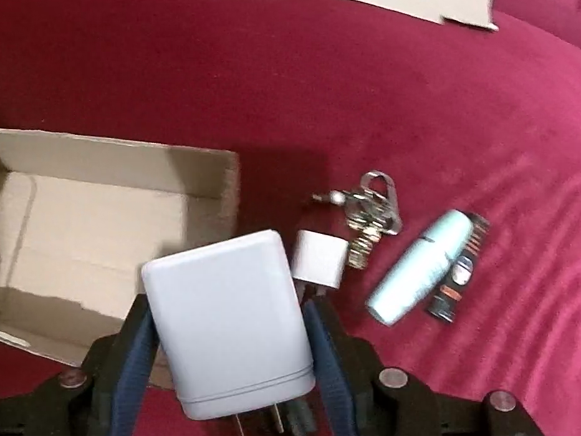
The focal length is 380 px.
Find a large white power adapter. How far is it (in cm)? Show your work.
Location: (228, 319)
Endpoints: (162, 346), (299, 309)
Apparent size = sqrt((299 - 162)**2 + (346 - 309)**2) = 142 px
Real size ~ 4.1 cm
Depth = focal length * real size / apparent size = 380 * 4.1 / 142 = 11.0 cm
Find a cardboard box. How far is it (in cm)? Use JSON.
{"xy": [72, 213], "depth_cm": 24.6}
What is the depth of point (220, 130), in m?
0.266
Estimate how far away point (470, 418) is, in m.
0.064
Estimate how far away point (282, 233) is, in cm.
24.0
